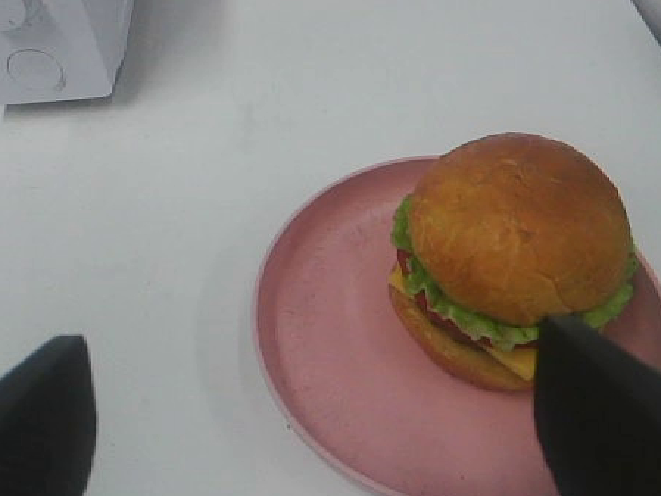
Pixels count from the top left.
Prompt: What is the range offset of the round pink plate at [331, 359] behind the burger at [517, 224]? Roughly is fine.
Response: Something like 67 millimetres.

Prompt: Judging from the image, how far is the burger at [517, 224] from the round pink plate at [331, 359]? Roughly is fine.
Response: ~126 millimetres

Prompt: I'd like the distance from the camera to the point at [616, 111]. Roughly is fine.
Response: 509 millimetres from the camera.

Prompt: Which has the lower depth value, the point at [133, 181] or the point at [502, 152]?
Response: The point at [502, 152] is closer to the camera.

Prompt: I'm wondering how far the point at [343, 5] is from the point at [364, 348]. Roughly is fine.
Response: They're about 323 millimetres apart.

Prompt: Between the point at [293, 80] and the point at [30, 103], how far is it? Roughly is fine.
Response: approx 198 millimetres

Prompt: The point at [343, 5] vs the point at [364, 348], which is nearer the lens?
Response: I'd say the point at [364, 348].

